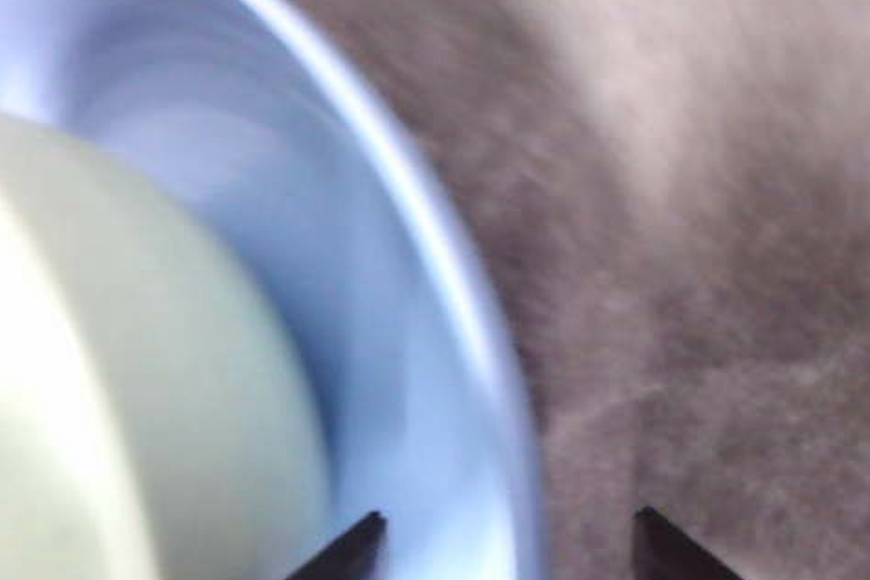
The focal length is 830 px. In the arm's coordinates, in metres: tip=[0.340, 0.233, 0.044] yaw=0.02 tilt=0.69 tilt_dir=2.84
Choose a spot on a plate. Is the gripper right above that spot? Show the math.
Plate: at (101, 26)
Where the gripper would land: (513, 539)
Offset right in the image ≈ -0.092 m
Offset up in the image ≈ 0.081 m
Image right, in the arm's axes = (cos(yaw), sin(yaw)) = (cos(0.02), sin(0.02)) = (1.000, 0.020)
Image up, in the arm's axes = (-sin(yaw), cos(yaw)) = (-0.020, 1.000)
Move = offset right · image right + offset up · image up = -0.092 · (1.000, 0.020) + 0.081 · (-0.020, 1.000) = (-0.094, 0.079) m
Target = tip + move = (0.340, 0.233) + (-0.094, 0.079) = (0.246, 0.312) m
Length of the move = √((-0.094)² + 0.079²) = 0.123 m
Lined up (within 0.02 m)? 0.123 ≥ 0.02, so no
